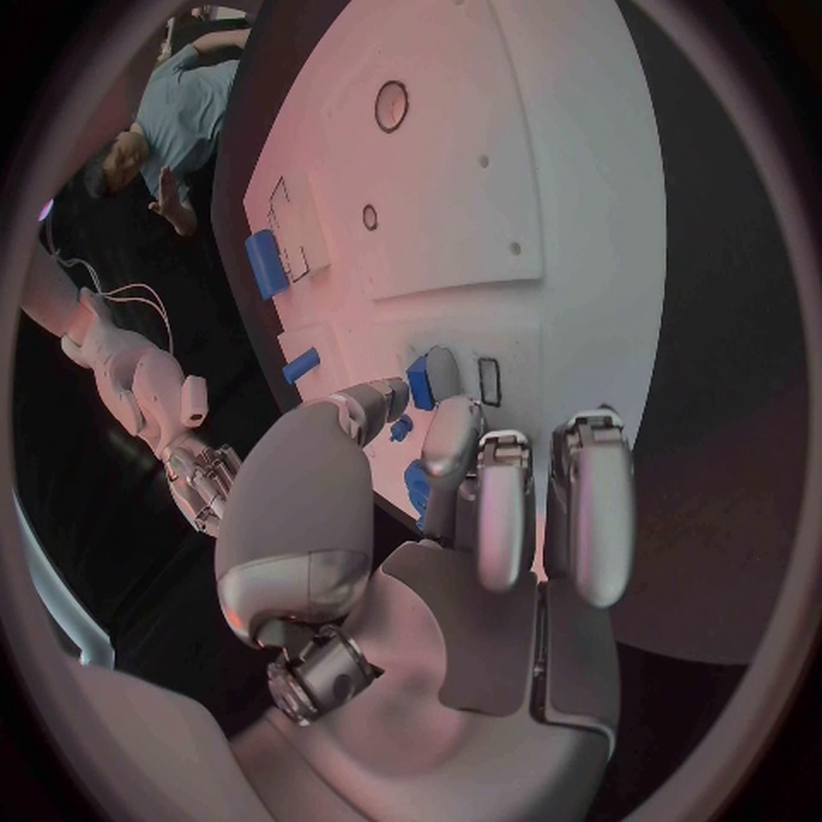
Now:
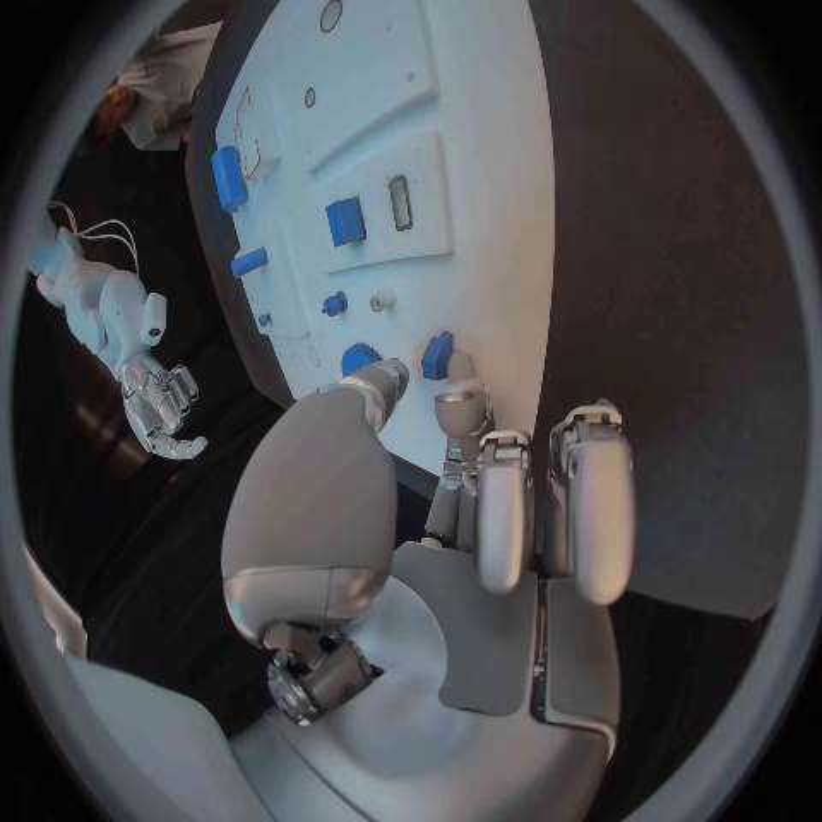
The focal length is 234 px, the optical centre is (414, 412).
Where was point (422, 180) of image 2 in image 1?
[517, 371]
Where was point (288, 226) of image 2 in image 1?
[344, 337]
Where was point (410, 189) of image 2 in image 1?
[502, 375]
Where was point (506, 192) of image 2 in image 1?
[598, 400]
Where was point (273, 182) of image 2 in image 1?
[322, 285]
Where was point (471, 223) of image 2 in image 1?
[559, 414]
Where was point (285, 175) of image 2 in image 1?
[338, 286]
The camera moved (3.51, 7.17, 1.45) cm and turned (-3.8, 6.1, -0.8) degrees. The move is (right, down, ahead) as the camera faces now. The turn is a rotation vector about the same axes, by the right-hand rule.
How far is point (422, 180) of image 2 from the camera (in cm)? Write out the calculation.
In image 1: (517, 371)
Lens distortion: small
Corrected for the turn = (517, 371) rotated by (3.8, -6.1, 0.8) degrees = (490, 358)
Disparity in y = 358 - 180 = 178 px
Pixels from centre = 358 - 412 = -54 px
Depth = (focal length * move down - pixels from centre * move ahead) / disparity = (234 * 7.17 - (-54) * 1.45) / 178 = (1677.78 - (-78.3)) / 178 = 1756.08 / 178 = 9.9 cm
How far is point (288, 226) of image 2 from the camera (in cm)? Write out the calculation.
In image 1: (344, 337)
Lens distortion: too large to triangulate
Estimated depth: about 17.3 cm
